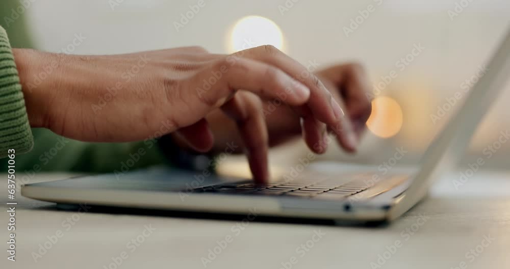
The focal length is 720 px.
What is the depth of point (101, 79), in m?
0.448
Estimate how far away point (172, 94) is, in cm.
44.7
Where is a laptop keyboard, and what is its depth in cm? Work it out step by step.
Position in the image: (297, 187)
Endpoints: (193, 190), (372, 184)
Span in the image = sqrt((372 - 193)^2 + (190 - 184)^2) = 179 px
Actual span: about 10.5 cm
Depth = focal length * actual span / span in the image = 720 * 10.5 / 179 = 42.2 cm
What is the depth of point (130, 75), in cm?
45.4
